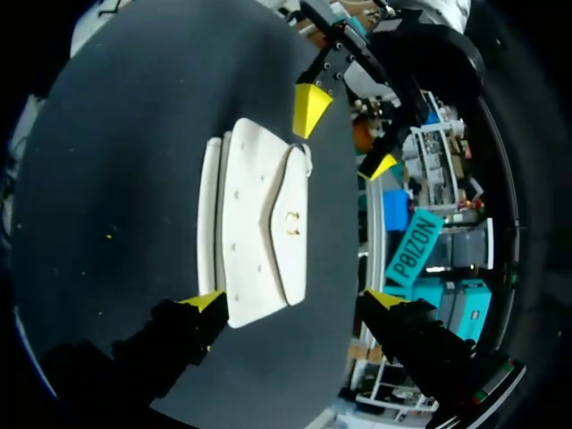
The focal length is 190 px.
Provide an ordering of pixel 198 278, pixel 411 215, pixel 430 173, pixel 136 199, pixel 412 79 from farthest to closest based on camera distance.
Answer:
pixel 430 173
pixel 411 215
pixel 198 278
pixel 136 199
pixel 412 79

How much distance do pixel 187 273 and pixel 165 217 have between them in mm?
61

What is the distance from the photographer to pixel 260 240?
0.180 meters

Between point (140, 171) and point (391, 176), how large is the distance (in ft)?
4.156

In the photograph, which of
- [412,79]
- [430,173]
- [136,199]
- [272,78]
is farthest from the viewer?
[430,173]

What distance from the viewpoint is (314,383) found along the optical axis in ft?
1.096

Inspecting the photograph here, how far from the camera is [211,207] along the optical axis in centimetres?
18.5

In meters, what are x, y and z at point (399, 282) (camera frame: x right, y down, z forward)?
(0.485, 0.282, 0.763)

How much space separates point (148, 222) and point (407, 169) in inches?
108.74

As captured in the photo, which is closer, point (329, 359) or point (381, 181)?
point (329, 359)

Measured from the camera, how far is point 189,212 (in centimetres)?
17.5

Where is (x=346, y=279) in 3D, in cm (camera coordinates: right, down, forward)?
(12.9, 14.4, 45.4)

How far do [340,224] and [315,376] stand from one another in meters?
0.377

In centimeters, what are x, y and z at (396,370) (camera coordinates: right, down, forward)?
(156.0, 229.0, 194.9)

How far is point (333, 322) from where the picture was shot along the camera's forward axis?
403mm

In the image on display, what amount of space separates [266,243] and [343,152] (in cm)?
39.4

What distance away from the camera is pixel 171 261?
15.5 centimetres

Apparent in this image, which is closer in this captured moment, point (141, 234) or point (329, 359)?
point (141, 234)

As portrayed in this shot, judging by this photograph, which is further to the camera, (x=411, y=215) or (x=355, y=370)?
(x=355, y=370)

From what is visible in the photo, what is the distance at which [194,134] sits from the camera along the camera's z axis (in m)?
0.176

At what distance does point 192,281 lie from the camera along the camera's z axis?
0.564 feet

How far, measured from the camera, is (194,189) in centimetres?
18.0

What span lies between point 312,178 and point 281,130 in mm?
109
